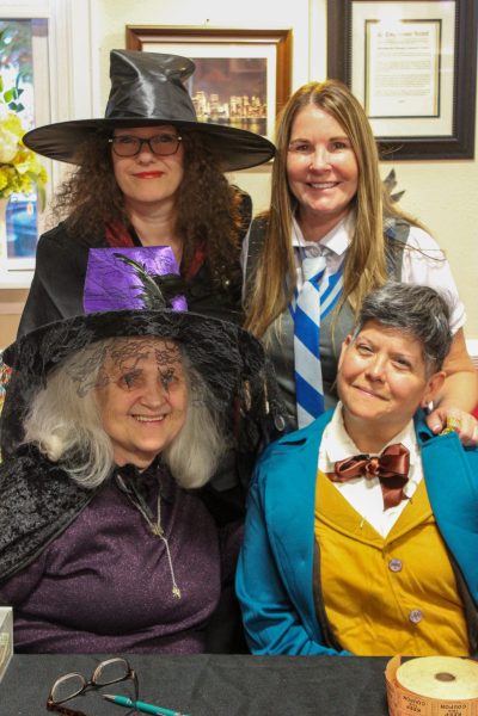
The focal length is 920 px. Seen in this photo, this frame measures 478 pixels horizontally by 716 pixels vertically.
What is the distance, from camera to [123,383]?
183 cm

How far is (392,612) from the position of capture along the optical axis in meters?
1.69

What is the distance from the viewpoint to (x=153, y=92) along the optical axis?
2182mm

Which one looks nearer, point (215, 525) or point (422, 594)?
point (422, 594)

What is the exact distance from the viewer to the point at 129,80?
221cm

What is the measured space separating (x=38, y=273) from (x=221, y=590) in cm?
91

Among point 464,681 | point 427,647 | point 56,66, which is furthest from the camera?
point 56,66

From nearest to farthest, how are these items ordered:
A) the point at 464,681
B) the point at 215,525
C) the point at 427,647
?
1. the point at 464,681
2. the point at 427,647
3. the point at 215,525

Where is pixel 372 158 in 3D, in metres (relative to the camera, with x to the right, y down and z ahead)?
(0.31, -0.47, 2.16)

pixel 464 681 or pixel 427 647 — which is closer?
pixel 464 681

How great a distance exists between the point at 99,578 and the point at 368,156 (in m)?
1.12

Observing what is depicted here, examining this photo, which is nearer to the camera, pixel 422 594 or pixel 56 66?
pixel 422 594

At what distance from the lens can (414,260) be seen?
218 centimetres

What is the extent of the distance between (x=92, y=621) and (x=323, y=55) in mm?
2102

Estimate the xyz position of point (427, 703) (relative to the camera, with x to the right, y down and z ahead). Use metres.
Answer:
(0.24, 0.44, 1.18)

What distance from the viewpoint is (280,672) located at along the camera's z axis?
1.38 m

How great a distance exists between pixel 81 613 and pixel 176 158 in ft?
3.64

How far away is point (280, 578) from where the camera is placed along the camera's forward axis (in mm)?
1771

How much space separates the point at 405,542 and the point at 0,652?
74cm

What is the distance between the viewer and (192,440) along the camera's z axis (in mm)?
1963

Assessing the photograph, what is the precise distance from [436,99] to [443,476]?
1810 mm

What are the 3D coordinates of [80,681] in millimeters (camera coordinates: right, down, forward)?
(-228, 468, 1328)

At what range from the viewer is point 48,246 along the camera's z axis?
2.29m
